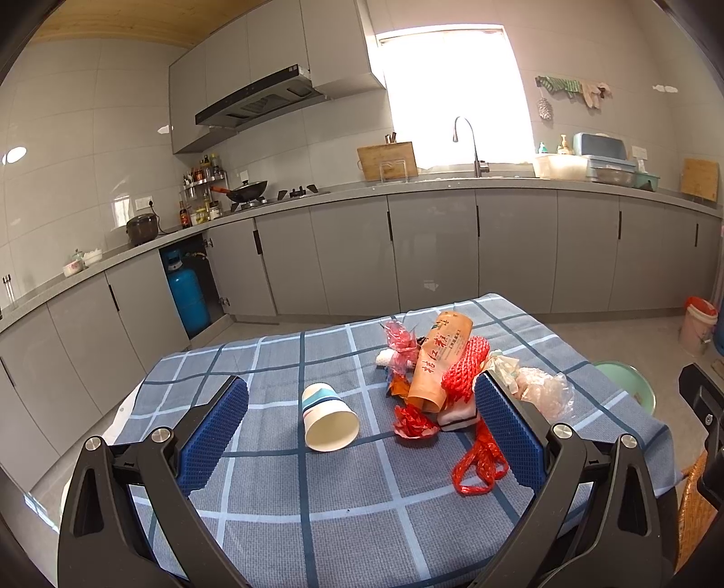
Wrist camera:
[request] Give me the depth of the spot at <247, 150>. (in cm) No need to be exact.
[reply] 196 cm
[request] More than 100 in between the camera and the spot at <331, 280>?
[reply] nope
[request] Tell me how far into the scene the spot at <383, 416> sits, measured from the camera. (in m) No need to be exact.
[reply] 0.37 m
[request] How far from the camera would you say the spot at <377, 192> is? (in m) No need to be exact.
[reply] 1.28 m
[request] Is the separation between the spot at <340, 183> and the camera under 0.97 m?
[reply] nope
